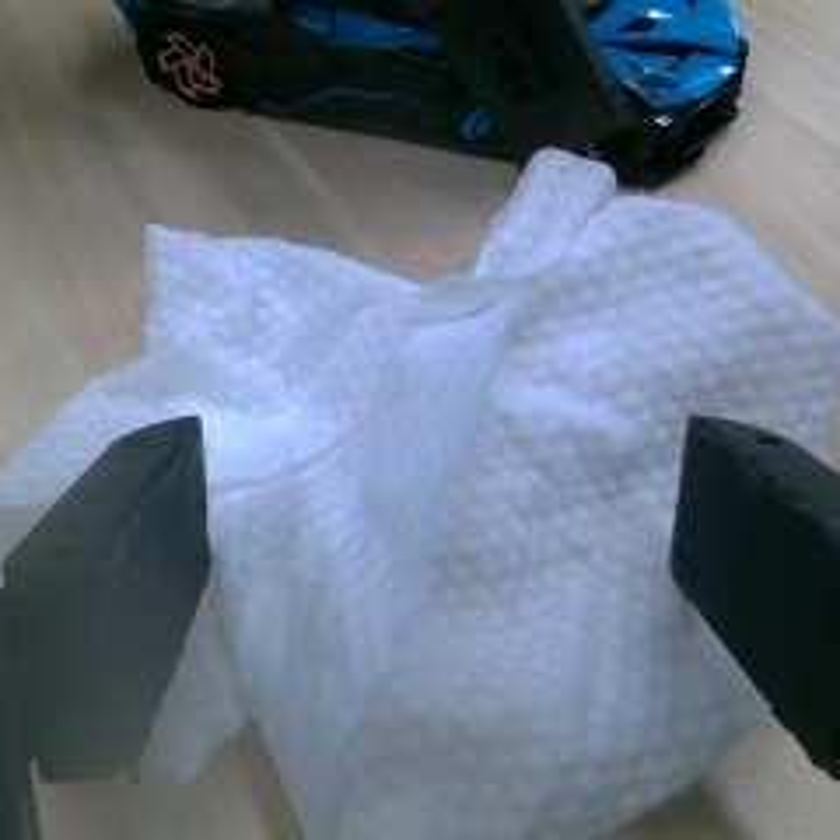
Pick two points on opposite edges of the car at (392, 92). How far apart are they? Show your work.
Actual span ≈ 12.9 cm
Endpoints: (173, 92), (740, 92)
Span in pixels = 740 - 173 = 567 px
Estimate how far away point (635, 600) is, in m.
0.092
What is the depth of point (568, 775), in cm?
8.1
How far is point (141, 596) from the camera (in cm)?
7.4
